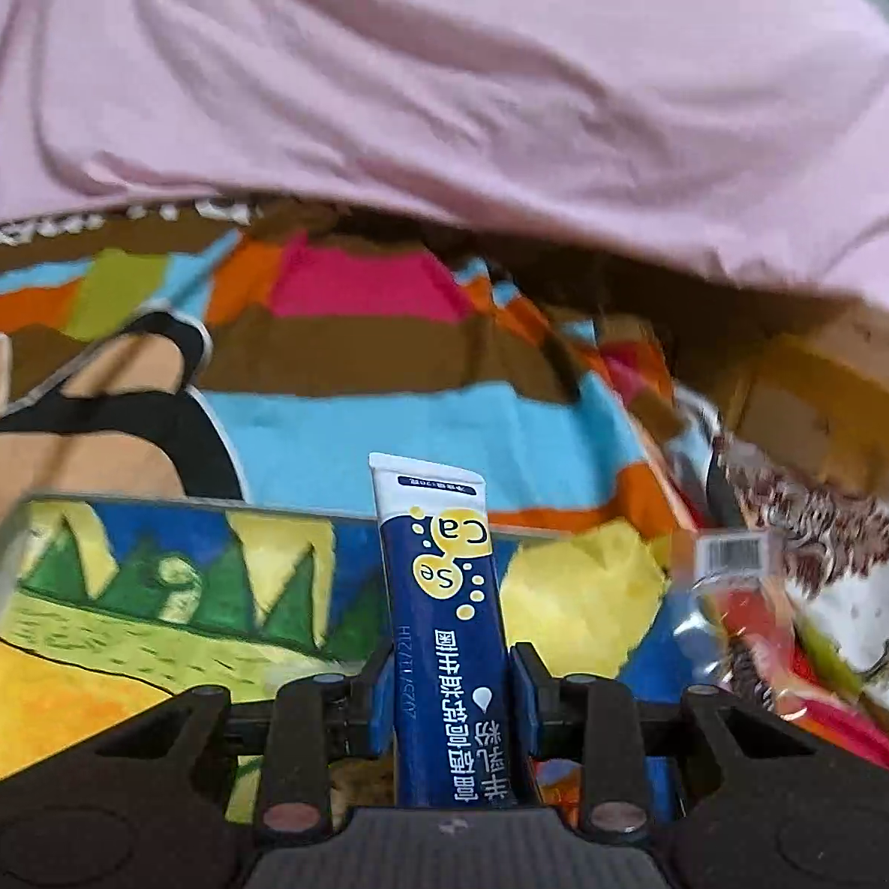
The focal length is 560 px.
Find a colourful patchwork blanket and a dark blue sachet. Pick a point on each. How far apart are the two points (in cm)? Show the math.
Colourful patchwork blanket: pixel (332, 451), depth ≈ 31.5 cm
Dark blue sachet: pixel (449, 638), depth ≈ 14.0 cm
Offset across the image ≈ 9.9 cm
Depth offset = 31.5 - 14.0 = 17.5 cm
Distance = √(offset across the image² + depth offset²) = √(9.9² + 17.5²) = 20.1 cm
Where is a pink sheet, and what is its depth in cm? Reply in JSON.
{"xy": [452, 113], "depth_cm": 37.4}
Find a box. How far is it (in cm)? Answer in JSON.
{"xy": [152, 601], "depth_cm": 23.9}
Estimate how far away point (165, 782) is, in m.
0.061
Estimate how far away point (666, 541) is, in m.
0.291
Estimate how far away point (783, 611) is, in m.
0.296
